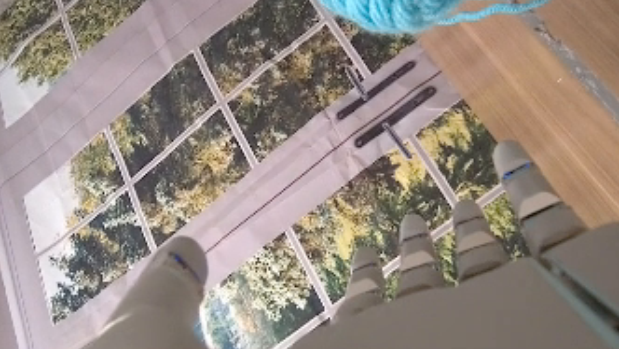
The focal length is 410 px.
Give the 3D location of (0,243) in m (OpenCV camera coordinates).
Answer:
(-0.539, 0.113, 0.768)

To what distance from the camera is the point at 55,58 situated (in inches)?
32.66

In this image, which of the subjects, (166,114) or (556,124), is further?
(166,114)

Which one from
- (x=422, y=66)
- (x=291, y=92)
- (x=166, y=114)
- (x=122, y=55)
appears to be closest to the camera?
(x=422, y=66)

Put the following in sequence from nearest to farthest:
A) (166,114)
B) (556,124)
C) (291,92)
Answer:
(556,124)
(291,92)
(166,114)

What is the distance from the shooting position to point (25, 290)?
718 mm

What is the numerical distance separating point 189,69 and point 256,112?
15.4 centimetres

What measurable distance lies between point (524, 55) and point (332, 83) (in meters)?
0.324

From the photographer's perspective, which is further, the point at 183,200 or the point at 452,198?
the point at 183,200

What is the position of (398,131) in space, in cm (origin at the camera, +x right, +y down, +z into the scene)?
(11.9, -5.1, 54.1)

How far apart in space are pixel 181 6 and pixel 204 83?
155mm

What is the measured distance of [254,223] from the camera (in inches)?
23.10

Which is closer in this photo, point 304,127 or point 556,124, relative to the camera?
point 556,124

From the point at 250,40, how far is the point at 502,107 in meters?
0.410

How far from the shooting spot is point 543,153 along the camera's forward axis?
376 mm

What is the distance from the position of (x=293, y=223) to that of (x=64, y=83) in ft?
1.762

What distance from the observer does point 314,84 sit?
0.602 m

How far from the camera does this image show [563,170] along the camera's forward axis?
35.1 centimetres

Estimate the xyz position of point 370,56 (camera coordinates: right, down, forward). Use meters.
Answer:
(0.087, -0.151, 0.581)

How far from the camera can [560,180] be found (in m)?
0.376

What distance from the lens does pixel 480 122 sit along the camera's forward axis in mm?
511

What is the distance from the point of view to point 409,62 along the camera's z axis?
560mm

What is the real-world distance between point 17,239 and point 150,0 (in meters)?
0.447
